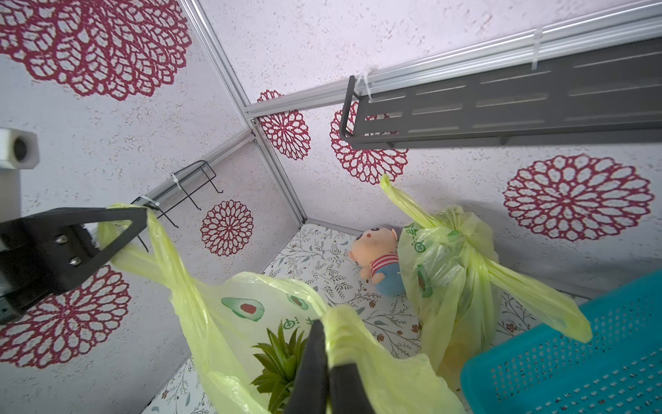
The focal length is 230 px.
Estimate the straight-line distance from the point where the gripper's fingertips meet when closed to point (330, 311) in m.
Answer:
0.009

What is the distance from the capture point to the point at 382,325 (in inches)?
20.23

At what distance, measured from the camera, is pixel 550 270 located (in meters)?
0.477

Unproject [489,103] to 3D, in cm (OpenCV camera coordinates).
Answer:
(21.8, -12.5, 31.3)

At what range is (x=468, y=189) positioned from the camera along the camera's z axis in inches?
18.88

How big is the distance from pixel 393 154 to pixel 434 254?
0.261 meters

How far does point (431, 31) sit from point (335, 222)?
1.971ft

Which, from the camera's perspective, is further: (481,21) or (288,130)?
(288,130)

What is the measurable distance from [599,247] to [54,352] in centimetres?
108.7

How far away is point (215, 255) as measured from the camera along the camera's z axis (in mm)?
727

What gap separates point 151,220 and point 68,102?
0.458 metres

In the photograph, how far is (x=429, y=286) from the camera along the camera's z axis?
0.342 m

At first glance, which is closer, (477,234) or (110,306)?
(477,234)

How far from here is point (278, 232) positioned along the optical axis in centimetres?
90.0

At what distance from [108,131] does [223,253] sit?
0.409 meters

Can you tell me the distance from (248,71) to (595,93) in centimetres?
67.8

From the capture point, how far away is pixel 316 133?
2.089 ft

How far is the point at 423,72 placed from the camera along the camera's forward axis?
37.2 centimetres

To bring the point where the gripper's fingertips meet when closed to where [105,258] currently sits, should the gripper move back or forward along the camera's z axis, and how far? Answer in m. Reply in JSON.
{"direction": "forward", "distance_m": 0.110}

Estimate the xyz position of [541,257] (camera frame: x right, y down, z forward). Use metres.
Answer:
(0.437, 0.104, 0.473)

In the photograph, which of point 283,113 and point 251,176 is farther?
point 251,176

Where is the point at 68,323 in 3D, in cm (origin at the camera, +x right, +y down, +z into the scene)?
(-57.0, 24.7, 50.7)

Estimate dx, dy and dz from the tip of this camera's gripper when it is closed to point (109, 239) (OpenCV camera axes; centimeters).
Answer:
(-20.3, -1.9, 11.9)

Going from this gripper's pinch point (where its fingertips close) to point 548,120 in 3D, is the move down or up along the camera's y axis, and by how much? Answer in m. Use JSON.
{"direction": "up", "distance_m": 0.139}

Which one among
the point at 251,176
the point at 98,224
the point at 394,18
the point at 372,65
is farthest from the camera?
the point at 251,176

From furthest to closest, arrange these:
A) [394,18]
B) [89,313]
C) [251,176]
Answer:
[251,176], [89,313], [394,18]

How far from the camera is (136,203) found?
54.5cm
